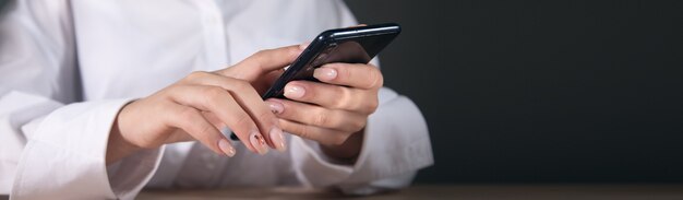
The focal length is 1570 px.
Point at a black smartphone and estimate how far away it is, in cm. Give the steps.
Location: (335, 51)
Edges: (230, 134), (394, 23)
Span in pixels = √((394 − 230)² + (134 − 23)²) = 198 px
Physical span ≈ 15.0 cm
Distance from the camera = focal length × physical span ÷ span in pixels = 1570 × 15.0 ÷ 198 = 118.9 cm
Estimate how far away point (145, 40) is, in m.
1.604
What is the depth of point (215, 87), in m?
1.212
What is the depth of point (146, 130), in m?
1.268
